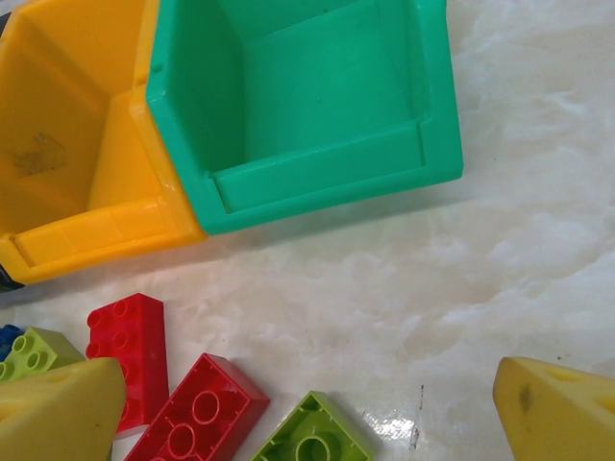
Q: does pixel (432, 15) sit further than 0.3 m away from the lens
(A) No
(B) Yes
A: (A) No
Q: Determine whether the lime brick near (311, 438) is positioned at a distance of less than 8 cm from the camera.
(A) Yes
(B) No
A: (B) No
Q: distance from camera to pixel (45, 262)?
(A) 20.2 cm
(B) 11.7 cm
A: (A) 20.2 cm
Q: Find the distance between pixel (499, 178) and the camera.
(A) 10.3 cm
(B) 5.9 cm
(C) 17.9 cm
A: (C) 17.9 cm
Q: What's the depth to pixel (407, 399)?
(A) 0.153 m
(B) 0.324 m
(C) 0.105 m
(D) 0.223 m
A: (A) 0.153 m
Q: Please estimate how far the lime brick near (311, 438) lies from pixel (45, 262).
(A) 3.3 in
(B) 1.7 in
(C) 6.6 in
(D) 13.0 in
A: (C) 6.6 in
